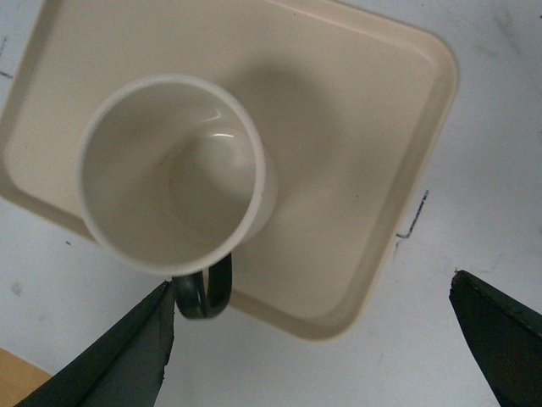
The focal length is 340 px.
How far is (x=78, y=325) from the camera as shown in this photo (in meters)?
0.26

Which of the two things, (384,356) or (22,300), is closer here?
(384,356)

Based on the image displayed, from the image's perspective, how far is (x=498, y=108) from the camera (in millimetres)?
220

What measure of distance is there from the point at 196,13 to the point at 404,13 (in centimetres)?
14.8

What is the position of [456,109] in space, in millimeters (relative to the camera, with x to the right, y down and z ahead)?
(123, -65, 223)

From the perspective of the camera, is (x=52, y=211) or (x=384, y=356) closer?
(x=384, y=356)

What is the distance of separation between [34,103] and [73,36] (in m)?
0.06

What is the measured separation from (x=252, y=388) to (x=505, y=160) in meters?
0.23

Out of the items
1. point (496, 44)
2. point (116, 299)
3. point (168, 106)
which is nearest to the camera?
point (168, 106)

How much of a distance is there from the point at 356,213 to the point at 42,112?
25.4 cm

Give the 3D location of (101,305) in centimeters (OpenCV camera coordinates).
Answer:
(-13.0, 7.5, 25.7)

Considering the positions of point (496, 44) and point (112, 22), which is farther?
point (112, 22)

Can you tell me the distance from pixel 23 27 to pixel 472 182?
0.36 m

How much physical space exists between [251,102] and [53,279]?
206 millimetres

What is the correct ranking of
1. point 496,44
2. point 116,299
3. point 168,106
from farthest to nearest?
1. point 116,299
2. point 496,44
3. point 168,106

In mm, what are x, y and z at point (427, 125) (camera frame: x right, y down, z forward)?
(103, -54, 221)

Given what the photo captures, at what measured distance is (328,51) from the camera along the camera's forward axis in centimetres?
23.4

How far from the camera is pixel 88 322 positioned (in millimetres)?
258

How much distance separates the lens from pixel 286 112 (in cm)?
23.7

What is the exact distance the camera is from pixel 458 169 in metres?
0.22

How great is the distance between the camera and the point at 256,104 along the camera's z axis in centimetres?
24.0

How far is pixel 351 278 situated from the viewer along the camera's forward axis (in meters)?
0.23

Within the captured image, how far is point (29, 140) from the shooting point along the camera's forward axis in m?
0.27
